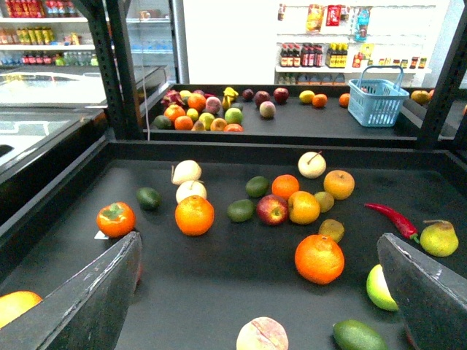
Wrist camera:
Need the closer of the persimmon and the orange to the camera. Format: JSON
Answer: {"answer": "orange"}
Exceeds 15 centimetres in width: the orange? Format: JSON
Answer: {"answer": false}
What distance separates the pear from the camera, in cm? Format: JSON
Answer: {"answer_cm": 65.8}
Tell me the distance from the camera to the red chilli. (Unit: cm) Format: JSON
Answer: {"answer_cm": 74.1}
